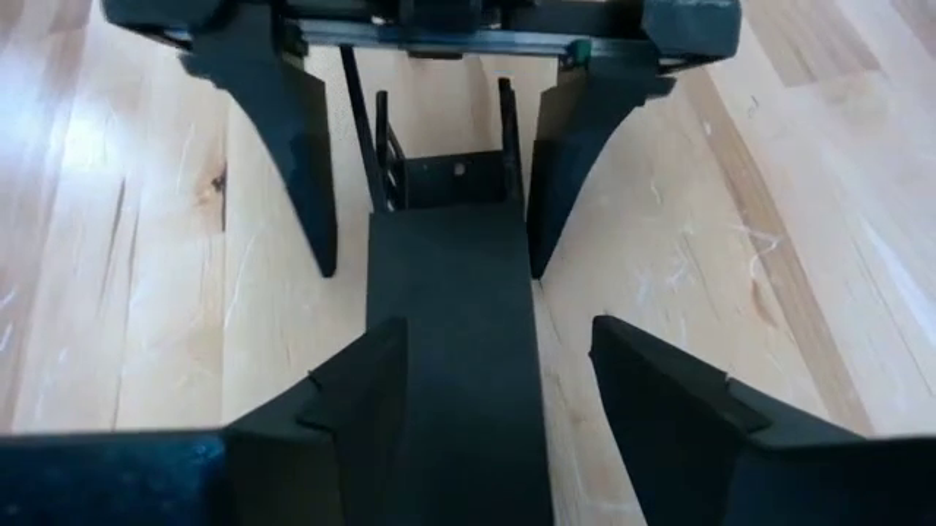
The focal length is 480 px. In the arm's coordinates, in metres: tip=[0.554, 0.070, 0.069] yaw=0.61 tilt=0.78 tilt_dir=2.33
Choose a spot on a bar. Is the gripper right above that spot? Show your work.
Bar: pixel (455, 364)
Where the gripper would land: (516, 364)
Gap right in the picture ≈ -0.017 m
Gap up in the picture ≈ 0.001 m
Picture right, in the arm's axes = (cos(yaw), sin(yaw)) = (cos(0.61), sin(0.61)) = (0.820, 0.573)
Picture up, in the arm's axes = (-sin(yaw), cos(yaw)) = (-0.573, 0.820)
Move = gap right * picture right + gap up * picture up = -0.017 * (0.820, 0.573) + 0.001 * (-0.573, 0.820) = (-0.015, -0.009) m
Target = tip + move = (0.554, 0.070) + (-0.015, -0.009) = (0.539, 0.061) m
Distance to move = sqrt((-0.015)^2 + (-0.009)^2) = 0.017 m
Lined up (within 0.02 m)? 0.017 < 0.02, so yes
